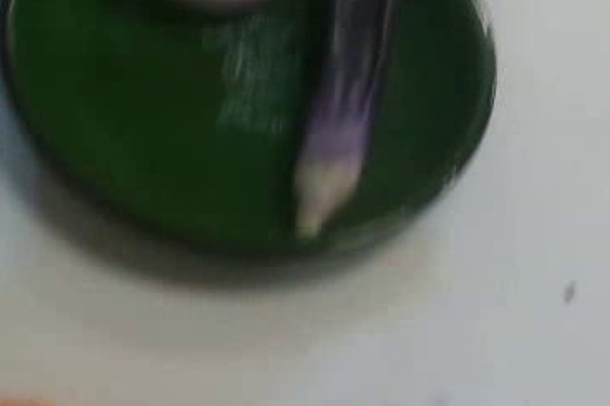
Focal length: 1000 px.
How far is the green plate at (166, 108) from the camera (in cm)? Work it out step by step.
True size ~ 21.8 cm
Edge pixels: (2, 64), (495, 60)
Apparent size = sqrt((495 - 2)**2 + (64 - 60)**2) = 493 px
Distance from the camera = focal length * true size / apparent size = 1000 * 21.8 / 493 = 44.2 cm
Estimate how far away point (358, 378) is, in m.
0.419
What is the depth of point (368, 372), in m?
0.421
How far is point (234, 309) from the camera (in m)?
0.422
